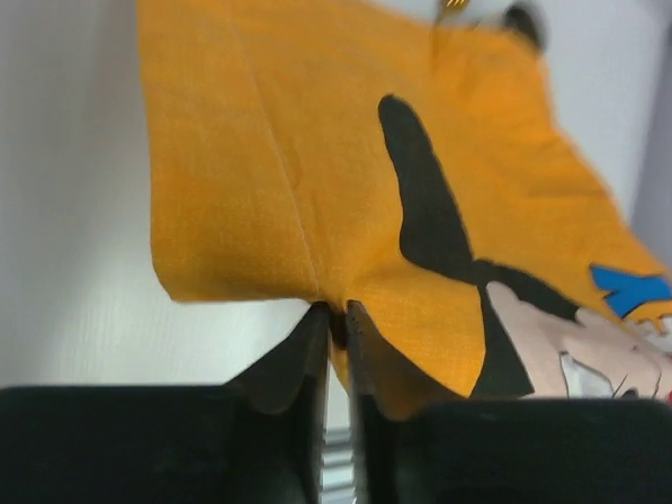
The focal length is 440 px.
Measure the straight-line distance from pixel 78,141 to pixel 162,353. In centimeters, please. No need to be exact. Approx. 19 cm.
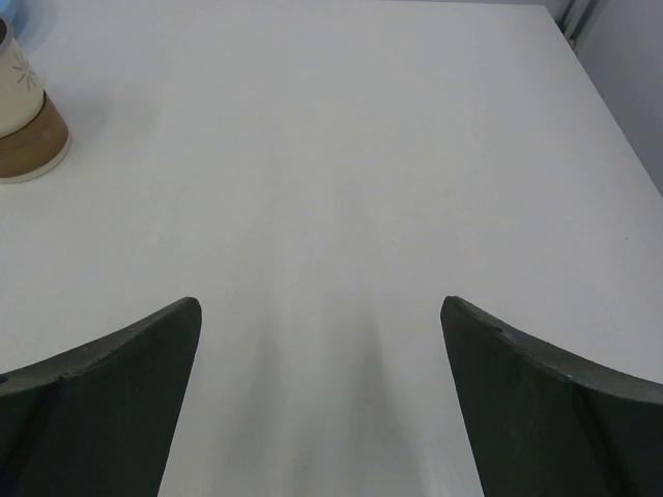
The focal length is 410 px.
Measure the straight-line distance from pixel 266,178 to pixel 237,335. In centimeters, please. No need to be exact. Approx. 12 cm.
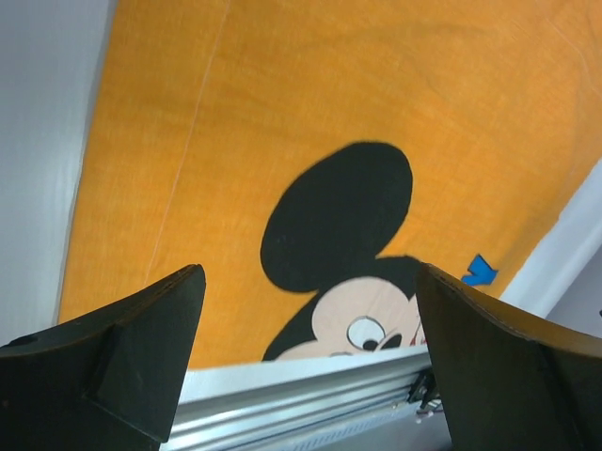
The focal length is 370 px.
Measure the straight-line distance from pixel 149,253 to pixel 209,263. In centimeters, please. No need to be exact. Approx. 4 cm.
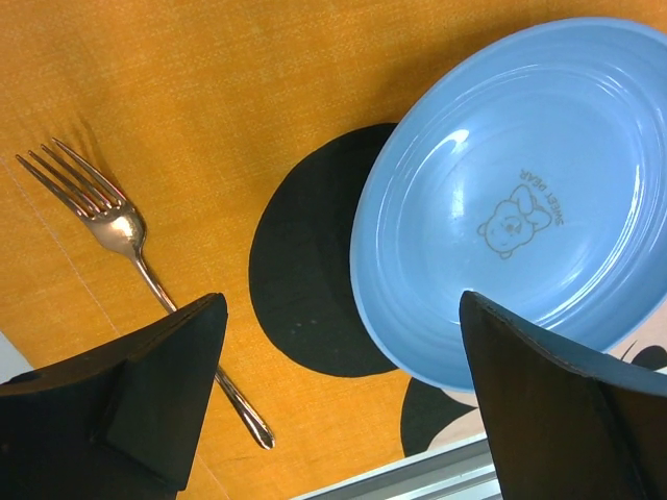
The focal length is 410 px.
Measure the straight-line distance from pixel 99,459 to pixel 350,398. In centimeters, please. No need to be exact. Approx. 20 cm.
